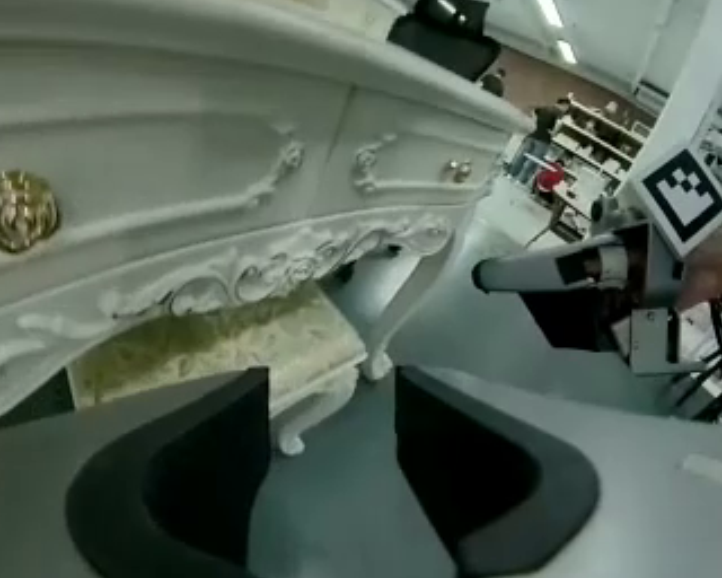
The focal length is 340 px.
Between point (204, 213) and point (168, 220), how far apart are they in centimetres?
2.4

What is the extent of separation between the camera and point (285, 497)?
686 mm

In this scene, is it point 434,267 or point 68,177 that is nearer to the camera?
point 68,177

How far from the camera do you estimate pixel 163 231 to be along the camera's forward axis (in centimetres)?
17.1

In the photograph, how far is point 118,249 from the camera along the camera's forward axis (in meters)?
0.153

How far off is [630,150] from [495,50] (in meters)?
4.936

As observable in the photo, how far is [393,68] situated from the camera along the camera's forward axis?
7.67 inches

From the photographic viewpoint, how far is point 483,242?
7.143ft

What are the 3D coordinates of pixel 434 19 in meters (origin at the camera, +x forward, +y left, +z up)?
(1.144, -0.337, 1.122)

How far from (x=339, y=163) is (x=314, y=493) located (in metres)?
0.723

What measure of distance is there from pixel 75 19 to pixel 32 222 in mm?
75

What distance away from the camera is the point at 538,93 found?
15.047 feet

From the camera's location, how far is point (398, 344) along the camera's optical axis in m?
1.229

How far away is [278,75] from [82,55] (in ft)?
0.326

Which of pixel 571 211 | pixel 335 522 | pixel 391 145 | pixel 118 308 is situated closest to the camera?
pixel 118 308

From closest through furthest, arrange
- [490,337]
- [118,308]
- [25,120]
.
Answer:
1. [25,120]
2. [118,308]
3. [490,337]

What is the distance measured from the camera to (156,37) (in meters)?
0.088

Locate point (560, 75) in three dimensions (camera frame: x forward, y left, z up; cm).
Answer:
(437.9, -331.5, 325.6)

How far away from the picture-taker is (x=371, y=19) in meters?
0.458

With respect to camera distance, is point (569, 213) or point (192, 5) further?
point (569, 213)

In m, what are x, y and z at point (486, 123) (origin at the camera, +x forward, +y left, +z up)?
(0.364, -0.154, 0.193)

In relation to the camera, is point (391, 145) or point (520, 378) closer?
point (391, 145)
